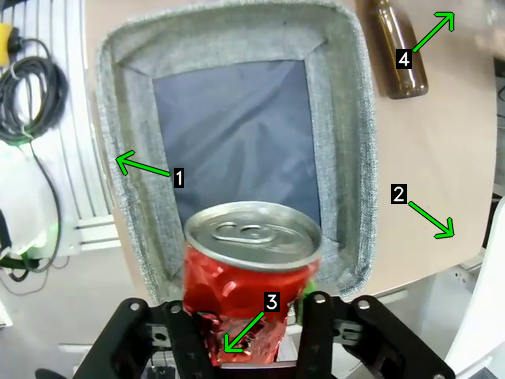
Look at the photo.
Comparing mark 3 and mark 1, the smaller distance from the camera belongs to mark 3.
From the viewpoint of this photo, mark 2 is 0.39 m away.
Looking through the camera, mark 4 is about 0.29 m away.
